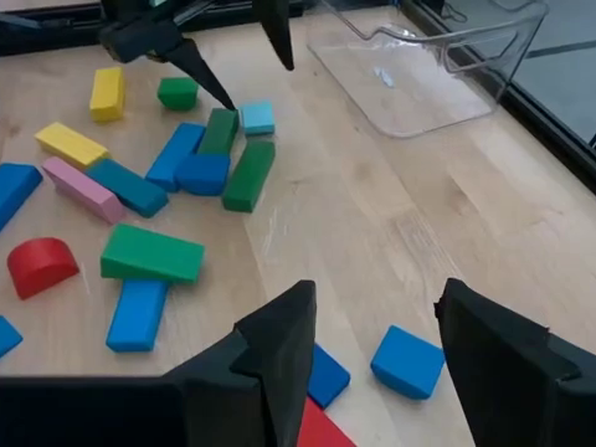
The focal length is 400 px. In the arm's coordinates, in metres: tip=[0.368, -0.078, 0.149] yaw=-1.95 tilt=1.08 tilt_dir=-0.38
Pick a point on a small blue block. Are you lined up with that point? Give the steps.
Small blue block: pixel (406, 361)
Where the gripper would land if it went straight down: (365, 442)
Gap right in the picture ≈ 0.024 m
Gap up in the picture ≈ 0.039 m
Picture right, in the arm's axes = (cos(yaw), sin(yaw)) = (cos(-1.95), sin(-1.95)) = (-0.370, -0.929)
Picture up, in the arm's axes = (-sin(yaw), cos(yaw)) = (0.929, -0.370)
Move = gap right · picture right + gap up · picture up = 0.024 · (-0.370, -0.929) + 0.039 · (0.929, -0.370) = (0.027, -0.037) m
Target = tip + move = (0.368, -0.078) + (0.027, -0.037) = (0.395, -0.115) m
Length of the move = √(0.027² + (-0.037)²) = 0.046 m
Lined up (within 0.02 m)? 0.046 ≥ 0.02, so no
